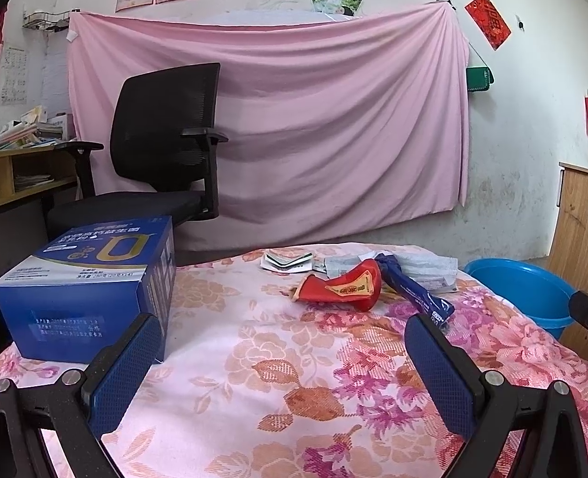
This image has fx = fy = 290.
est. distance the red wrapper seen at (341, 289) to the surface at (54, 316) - 24 cm
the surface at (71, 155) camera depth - 75 cm
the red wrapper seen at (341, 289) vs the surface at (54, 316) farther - The red wrapper seen at (341, 289)
